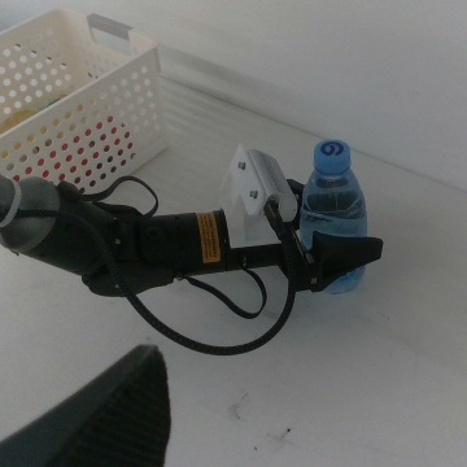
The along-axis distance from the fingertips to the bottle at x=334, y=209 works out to 37.8 cm.
